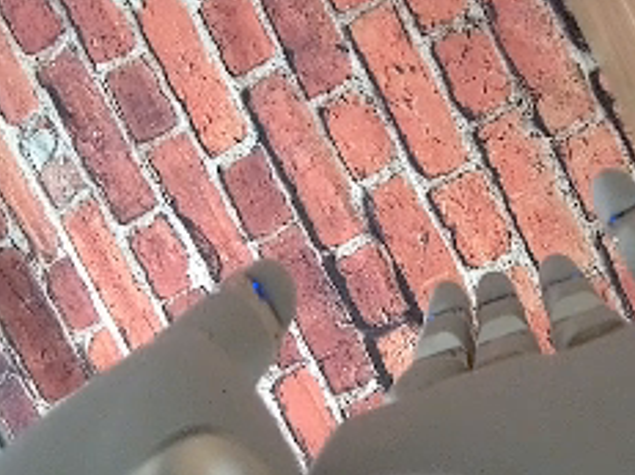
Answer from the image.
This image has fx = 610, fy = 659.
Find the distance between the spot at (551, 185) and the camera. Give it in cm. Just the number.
61.8
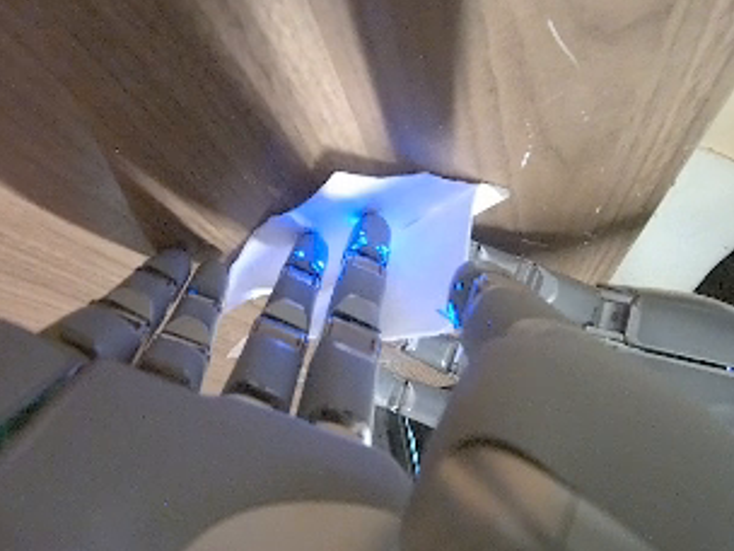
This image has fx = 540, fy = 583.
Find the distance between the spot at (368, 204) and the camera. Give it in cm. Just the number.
17.3
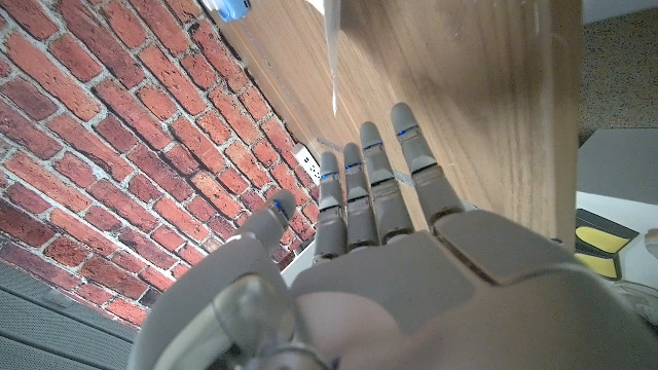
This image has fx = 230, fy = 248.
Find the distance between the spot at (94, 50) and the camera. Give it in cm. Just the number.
54.8
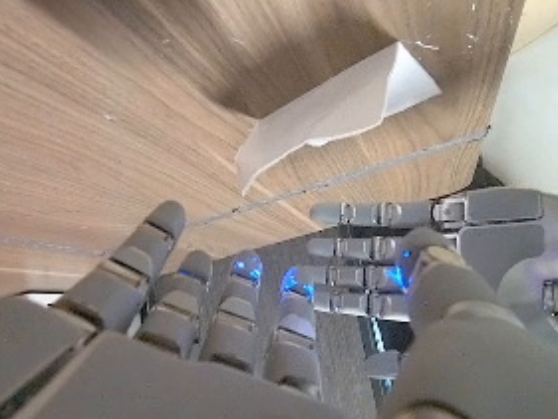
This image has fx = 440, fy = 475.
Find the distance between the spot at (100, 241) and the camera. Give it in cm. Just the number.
49.7
